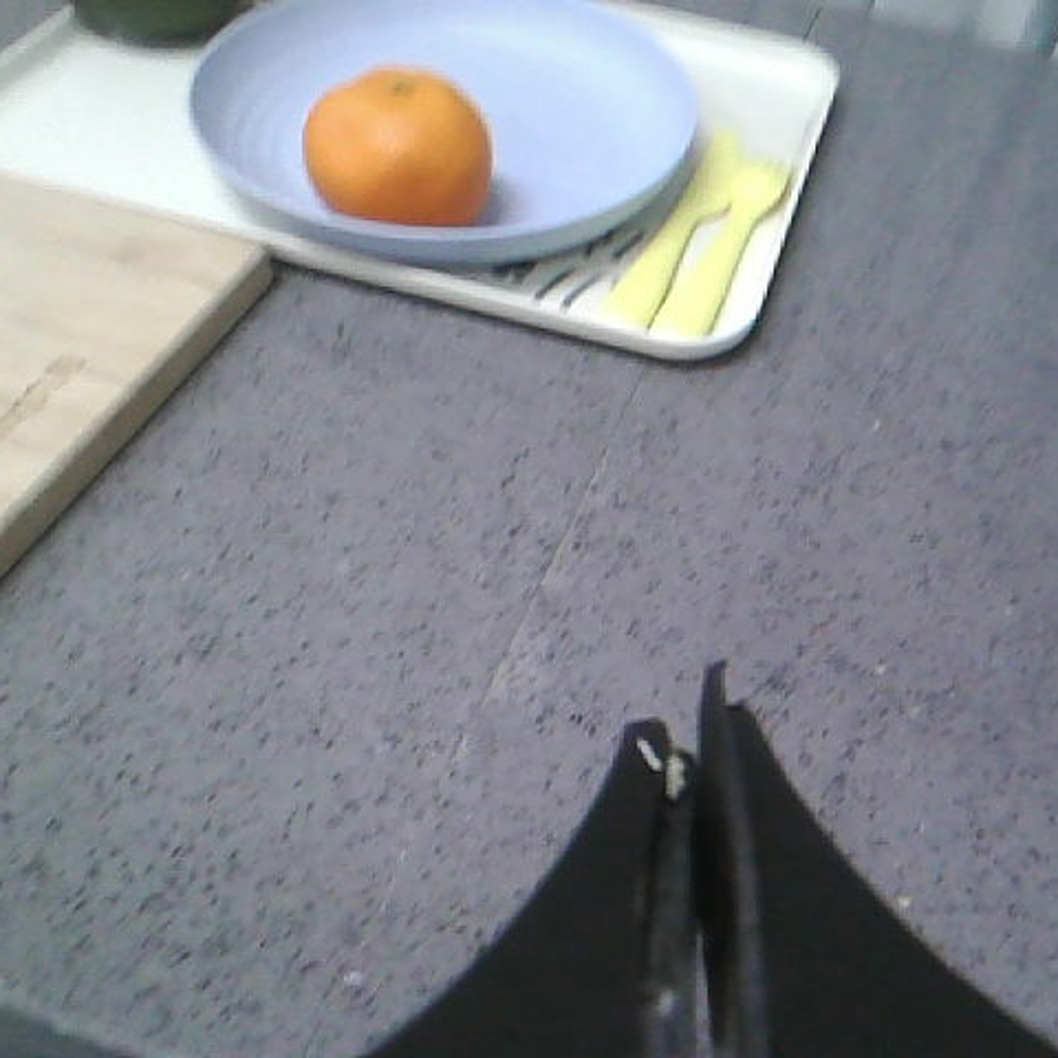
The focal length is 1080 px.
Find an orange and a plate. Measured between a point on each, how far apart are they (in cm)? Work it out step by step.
Orange: at (397, 148), depth ≈ 41.8 cm
Plate: at (583, 98), depth ≈ 57.0 cm
Difference in the image plane ≈ 9.6 cm
Depth difference = 57.0 - 41.8 = 15.2 cm
Straight-line distance = √(difference in the image plane² + depth difference²) = √(9.6² + 15.2²) = 18.0 cm
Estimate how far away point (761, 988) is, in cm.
6.7
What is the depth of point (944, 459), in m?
0.416
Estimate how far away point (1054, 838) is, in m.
0.310
